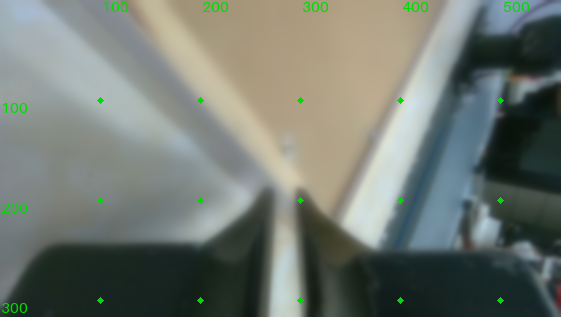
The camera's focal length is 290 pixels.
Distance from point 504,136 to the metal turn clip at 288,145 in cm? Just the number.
493.9

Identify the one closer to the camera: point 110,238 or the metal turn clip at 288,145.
point 110,238

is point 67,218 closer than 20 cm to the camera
Yes

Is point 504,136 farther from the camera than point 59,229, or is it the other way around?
point 504,136

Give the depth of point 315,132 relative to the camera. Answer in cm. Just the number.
19.8

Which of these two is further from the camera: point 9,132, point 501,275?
point 9,132

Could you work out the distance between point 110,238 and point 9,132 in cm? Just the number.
5.2

